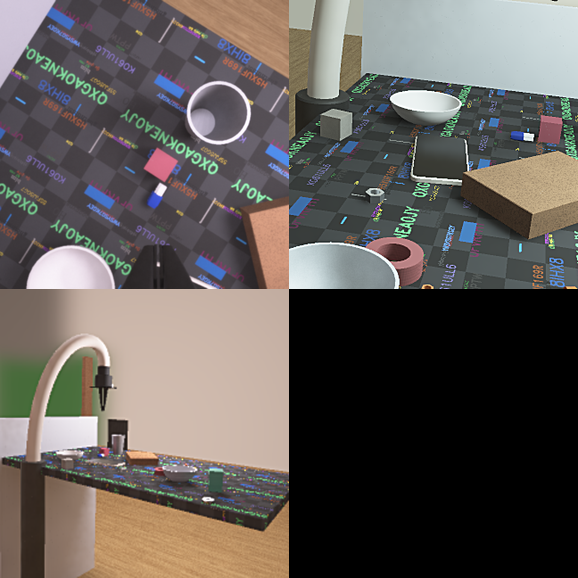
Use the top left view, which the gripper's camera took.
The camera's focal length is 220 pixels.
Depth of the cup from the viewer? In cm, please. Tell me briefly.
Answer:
Roughly 29.8 centimeters.
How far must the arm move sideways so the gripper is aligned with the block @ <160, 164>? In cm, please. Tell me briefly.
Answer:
Looks like 0.5 centimeters right.
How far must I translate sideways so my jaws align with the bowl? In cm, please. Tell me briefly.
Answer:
12.4 centimeters left to line up with the bowl.
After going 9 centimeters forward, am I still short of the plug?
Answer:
yes
